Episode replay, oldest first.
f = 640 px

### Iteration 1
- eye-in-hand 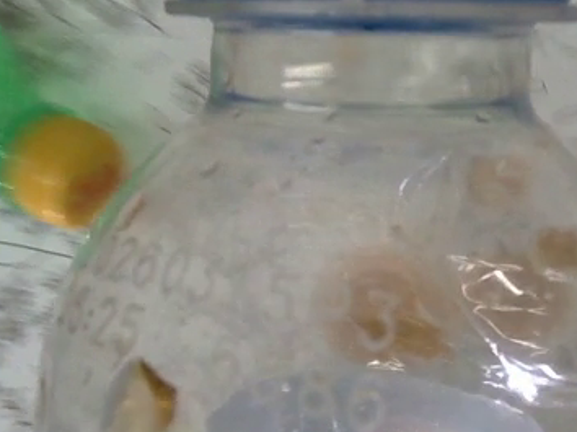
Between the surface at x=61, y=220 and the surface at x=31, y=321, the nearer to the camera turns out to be the surface at x=61, y=220.

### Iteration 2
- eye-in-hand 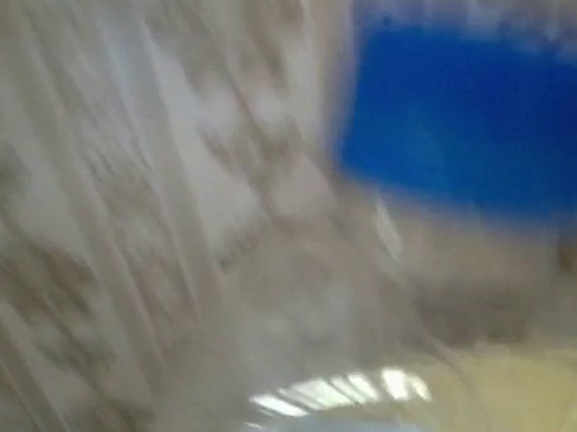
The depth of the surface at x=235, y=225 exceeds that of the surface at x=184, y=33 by 0.06 meters.
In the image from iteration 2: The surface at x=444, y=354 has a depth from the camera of 0.27 meters.
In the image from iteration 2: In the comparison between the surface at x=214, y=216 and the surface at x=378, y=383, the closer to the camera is the surface at x=378, y=383.
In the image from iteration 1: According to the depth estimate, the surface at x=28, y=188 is 0.18 meters from the camera.
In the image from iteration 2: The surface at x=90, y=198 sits 0.34 meters from the camera.
